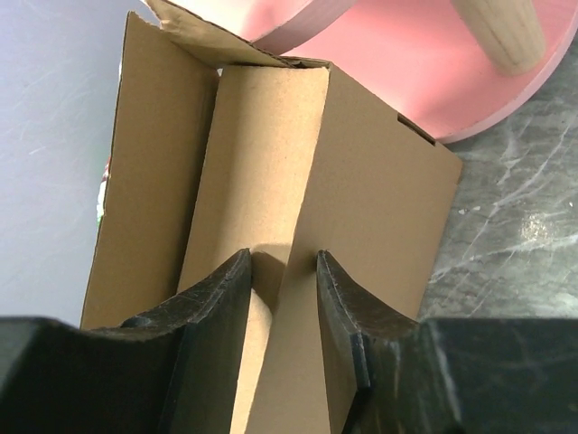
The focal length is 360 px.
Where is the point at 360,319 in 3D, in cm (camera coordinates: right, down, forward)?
(1.4, 2.3, 7.9)

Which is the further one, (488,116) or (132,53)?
(488,116)

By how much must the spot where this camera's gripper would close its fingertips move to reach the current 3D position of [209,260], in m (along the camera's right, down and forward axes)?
(-0.035, 0.002, 0.014)

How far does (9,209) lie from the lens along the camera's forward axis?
563 mm

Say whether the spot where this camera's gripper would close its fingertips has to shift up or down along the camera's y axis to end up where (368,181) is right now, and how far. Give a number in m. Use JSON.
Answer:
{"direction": "up", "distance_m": 0.034}

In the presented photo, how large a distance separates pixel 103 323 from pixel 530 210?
264 millimetres

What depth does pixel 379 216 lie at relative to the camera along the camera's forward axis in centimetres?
18.1

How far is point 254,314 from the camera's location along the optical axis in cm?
14.4

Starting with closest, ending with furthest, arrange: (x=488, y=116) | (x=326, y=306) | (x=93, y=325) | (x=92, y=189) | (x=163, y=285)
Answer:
(x=326, y=306)
(x=93, y=325)
(x=163, y=285)
(x=488, y=116)
(x=92, y=189)

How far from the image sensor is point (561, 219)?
0.744 feet

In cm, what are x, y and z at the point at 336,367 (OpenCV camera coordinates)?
(0.9, 3.4, 7.9)

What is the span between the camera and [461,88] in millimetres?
252

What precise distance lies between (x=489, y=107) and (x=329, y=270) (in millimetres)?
191

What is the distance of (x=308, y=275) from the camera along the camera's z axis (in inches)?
5.75

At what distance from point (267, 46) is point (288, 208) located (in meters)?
0.070

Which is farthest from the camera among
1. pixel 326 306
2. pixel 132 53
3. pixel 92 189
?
pixel 92 189

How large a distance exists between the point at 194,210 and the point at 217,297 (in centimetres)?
8.7

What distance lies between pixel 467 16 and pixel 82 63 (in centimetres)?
62.8

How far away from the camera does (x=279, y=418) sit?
0.157m

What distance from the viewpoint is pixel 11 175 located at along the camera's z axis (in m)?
0.557

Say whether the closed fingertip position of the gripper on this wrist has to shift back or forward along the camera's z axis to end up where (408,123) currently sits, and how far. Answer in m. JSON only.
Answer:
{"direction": "forward", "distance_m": 0.029}

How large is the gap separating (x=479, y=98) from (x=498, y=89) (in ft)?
0.042

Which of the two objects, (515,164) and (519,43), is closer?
(519,43)

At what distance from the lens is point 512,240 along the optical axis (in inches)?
9.63

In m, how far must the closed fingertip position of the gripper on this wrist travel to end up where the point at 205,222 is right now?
0.043

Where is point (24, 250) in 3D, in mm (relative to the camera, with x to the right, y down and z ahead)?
(-454, 60, 588)

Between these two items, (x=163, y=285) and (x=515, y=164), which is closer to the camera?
(x=163, y=285)
